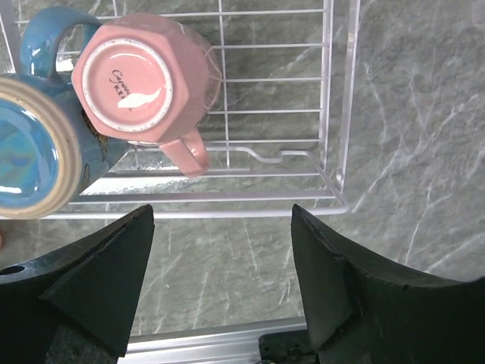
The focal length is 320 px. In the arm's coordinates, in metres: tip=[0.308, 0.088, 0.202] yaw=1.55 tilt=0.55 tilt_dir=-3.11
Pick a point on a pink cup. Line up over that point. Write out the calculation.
Pink cup: at (147, 75)
Where the gripper would land: (234, 133)
Gap right in the picture ~ -0.039 m
Gap up in the picture ~ 0.061 m
Picture right, in the arm's axes = (cos(yaw), sin(yaw)) = (cos(1.55), sin(1.55)) = (0.021, 1.000)
Picture up, in the arm's axes = (-sin(yaw), cos(yaw)) = (-1.000, 0.021)
Move = gap right * picture right + gap up * picture up = -0.039 * (0.021, 1.000) + 0.061 * (-1.000, 0.021) = (-0.062, -0.038) m
Target = tip + move = (0.308, 0.088) + (-0.062, -0.038) = (0.246, 0.050) m
Length of the move = sqrt((-0.062)**2 + (-0.038)**2) = 0.073 m
Already lined up (within 0.02 m)? 0.073 >= 0.02, so no
